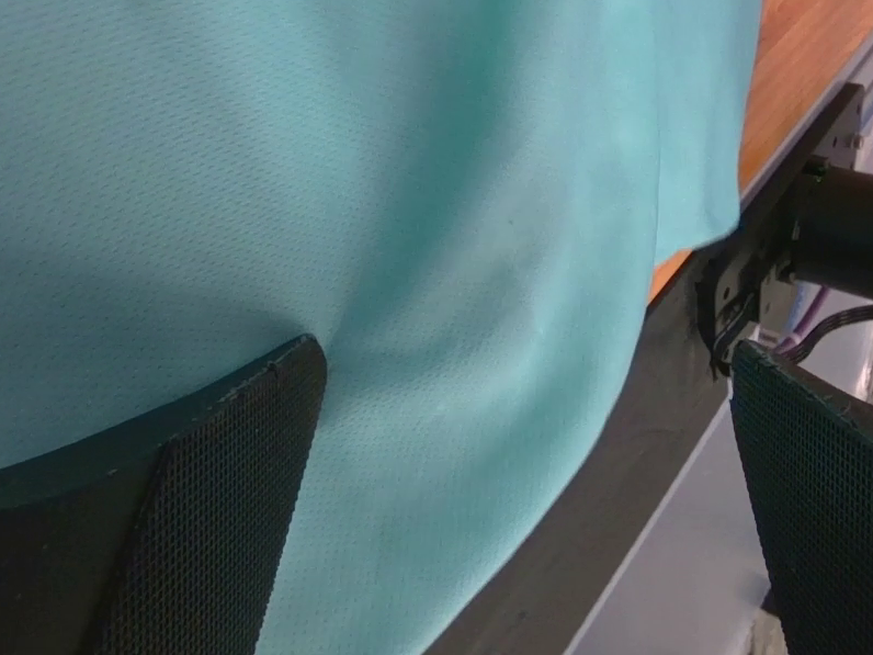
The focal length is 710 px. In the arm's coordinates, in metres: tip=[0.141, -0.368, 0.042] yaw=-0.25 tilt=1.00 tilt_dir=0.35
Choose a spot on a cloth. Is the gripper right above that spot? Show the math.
Cloth: pixel (246, 104)
Spot straight below the gripper: (425, 319)
Offset right in the picture ≈ -0.036 m
Offset up in the picture ≈ 0.053 m
Picture right, in the arm's axes = (cos(yaw), sin(yaw)) = (cos(-0.25), sin(-0.25)) = (0.969, -0.247)
Picture up, in the arm's axes = (-sin(yaw), cos(yaw)) = (0.247, 0.969)
Move = offset right * picture right + offset up * picture up = -0.036 * (0.969, -0.247) + 0.053 * (0.247, 0.969) = (-0.022, 0.060) m
Target = tip + move = (0.141, -0.368) + (-0.022, 0.060) = (0.119, -0.308) m
Length of the move = sqrt((-0.022)^2 + 0.060^2) = 0.064 m
Lined up (within 0.02 m)? 0.064 >= 0.02, so no
